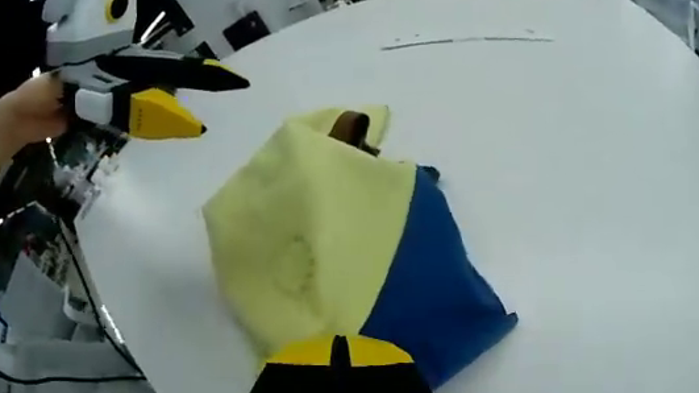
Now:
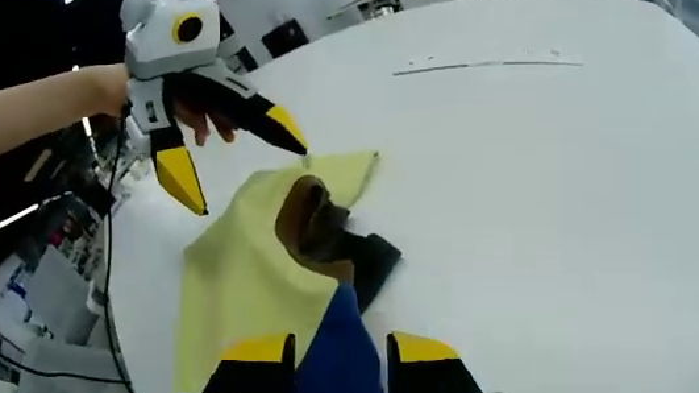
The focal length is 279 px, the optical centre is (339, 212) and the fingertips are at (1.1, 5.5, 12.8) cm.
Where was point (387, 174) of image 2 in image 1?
[396, 129]
